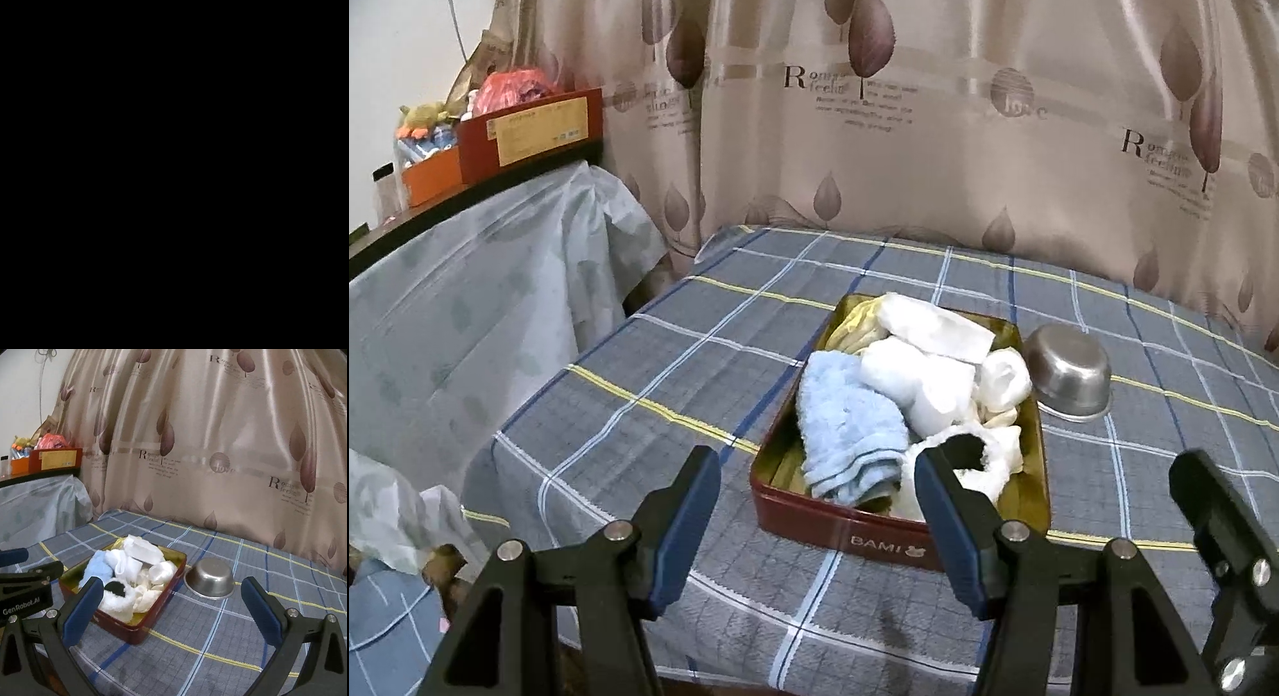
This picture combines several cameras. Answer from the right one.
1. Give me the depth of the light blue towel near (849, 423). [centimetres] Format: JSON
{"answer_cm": 24.4}
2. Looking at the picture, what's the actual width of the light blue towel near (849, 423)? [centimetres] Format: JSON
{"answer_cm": 6.8}
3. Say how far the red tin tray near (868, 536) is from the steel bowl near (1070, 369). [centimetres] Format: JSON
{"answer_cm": 24.6}
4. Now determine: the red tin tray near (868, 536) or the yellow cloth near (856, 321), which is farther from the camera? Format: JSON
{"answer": "yellow cloth"}
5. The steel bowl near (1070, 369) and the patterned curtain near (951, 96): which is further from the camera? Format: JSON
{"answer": "patterned curtain"}
